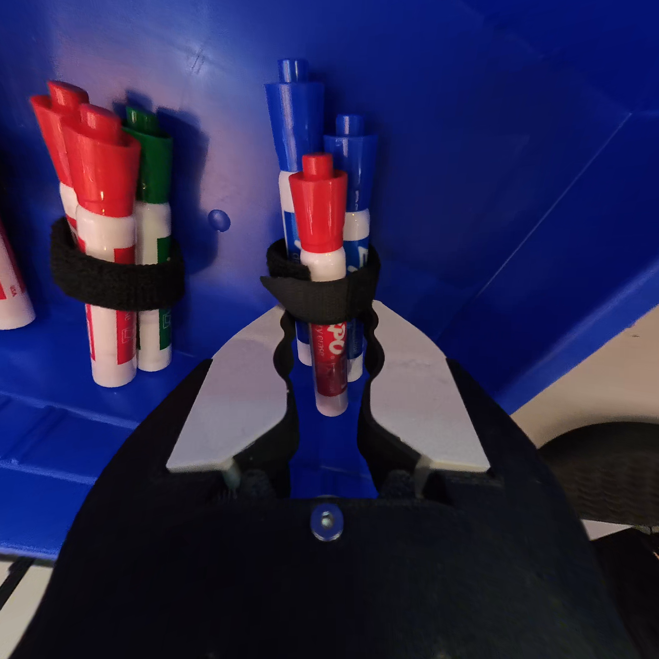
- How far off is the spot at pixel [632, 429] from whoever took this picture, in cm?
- Approximately 19.6 cm.
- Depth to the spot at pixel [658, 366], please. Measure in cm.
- Roughly 16.8 cm from the viewpoint.
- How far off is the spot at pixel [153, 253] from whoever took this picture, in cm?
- The depth is 11.6 cm.
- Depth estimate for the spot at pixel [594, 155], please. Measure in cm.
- The depth is 10.4 cm.
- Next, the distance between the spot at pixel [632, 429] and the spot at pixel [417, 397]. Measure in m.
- Roughly 0.230 m in a straight line.
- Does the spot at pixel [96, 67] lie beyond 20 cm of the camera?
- No.
